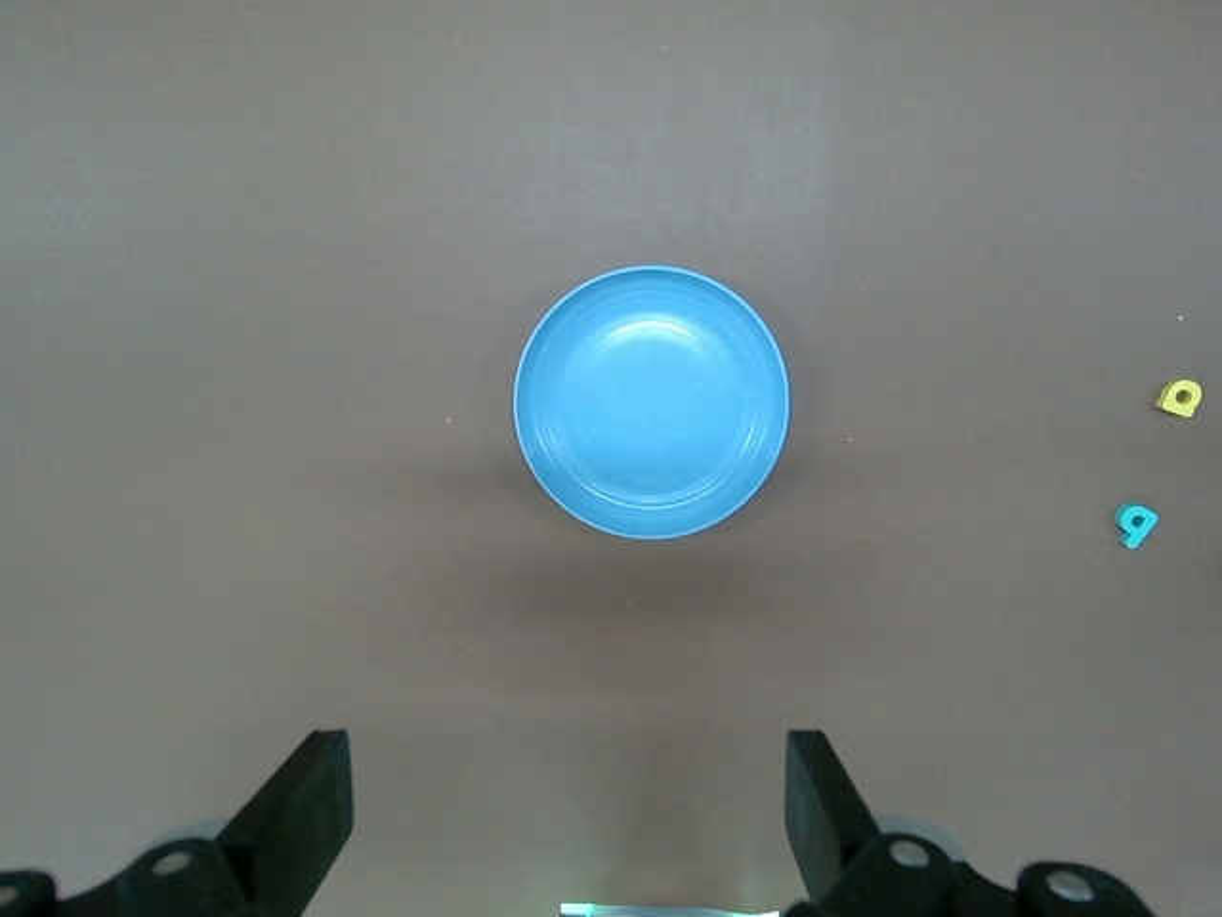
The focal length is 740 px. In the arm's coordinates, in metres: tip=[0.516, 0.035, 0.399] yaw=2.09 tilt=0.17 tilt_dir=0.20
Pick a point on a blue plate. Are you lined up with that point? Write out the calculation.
Blue plate: pixel (652, 390)
Going straight down, the gripper lands at: (631, 415)
Gap right in the image ≈ 0.015 m
Gap up in the image ≈ 0.019 m
Image right, in the arm's axes = (cos(yaw), sin(yaw)) = (cos(2.09), sin(2.09)) = (-0.496, 0.868)
Image up, in the arm's axes = (-sin(yaw), cos(yaw)) = (-0.868, -0.496)
Move = gap right × image right + gap up × image up = 0.015 × (-0.496, 0.868) + 0.019 × (-0.868, -0.496) = (-0.024, 0.004) m
Target = tip + move = (0.516, 0.035) + (-0.024, 0.004) = (0.492, 0.039) m
Length of the move = √((-0.024)² + 0.004²) = 0.024 m
Lined up (within 0.02 m)? 0.024 ≥ 0.02, so no
